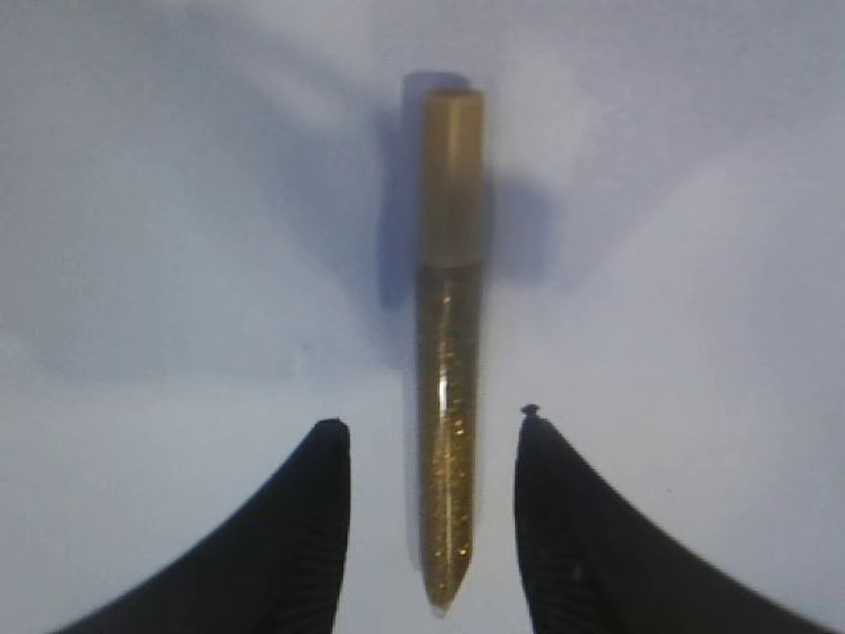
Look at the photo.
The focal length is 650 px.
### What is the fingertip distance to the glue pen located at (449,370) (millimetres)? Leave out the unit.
25

